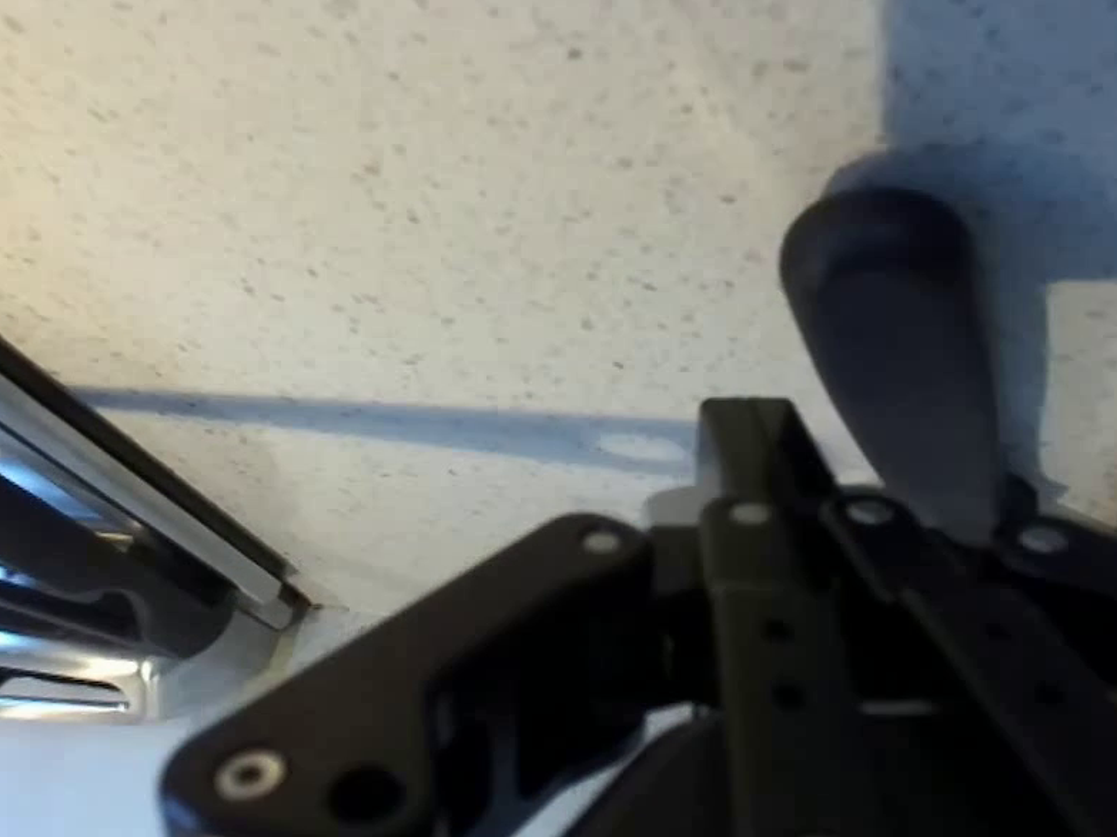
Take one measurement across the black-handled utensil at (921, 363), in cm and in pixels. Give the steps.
Actual size ≈ 2.8 cm
Edge pixels: (821, 382), (990, 351)
Size in the image = √((990 − 821)² + (382 − 351)²) = 172 px
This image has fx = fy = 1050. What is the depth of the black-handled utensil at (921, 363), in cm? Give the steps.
Depth = focal length × actual size ÷ size in the image = 1050 × 2.8 ÷ 172 = 17.1 cm
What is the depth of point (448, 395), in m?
0.257
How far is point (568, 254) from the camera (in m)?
0.195
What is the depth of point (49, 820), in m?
0.464
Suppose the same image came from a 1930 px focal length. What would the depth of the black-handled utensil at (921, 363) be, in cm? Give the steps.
Depth = focal length × actual size ÷ size in the image = 1930 × 2.8 ÷ 172 = 31.4 cm
